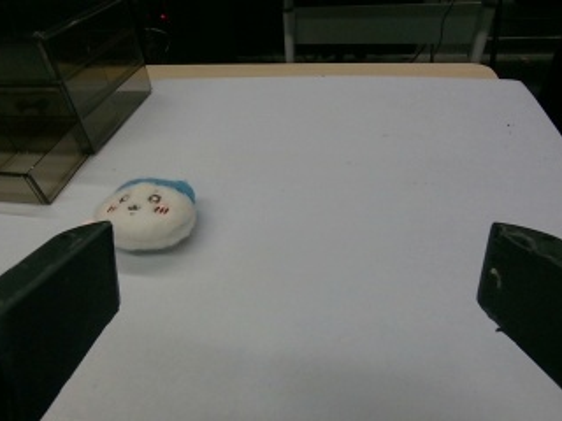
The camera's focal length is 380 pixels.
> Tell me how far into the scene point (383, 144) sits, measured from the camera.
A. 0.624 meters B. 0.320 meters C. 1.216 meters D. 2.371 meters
B
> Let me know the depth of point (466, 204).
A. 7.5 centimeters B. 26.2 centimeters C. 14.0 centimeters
B
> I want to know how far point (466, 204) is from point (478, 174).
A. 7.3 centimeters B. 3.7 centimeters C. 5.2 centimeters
B
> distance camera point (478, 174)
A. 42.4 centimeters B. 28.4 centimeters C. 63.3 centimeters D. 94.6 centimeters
B
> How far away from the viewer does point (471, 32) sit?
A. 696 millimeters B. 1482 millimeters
B
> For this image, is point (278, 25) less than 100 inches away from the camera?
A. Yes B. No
A
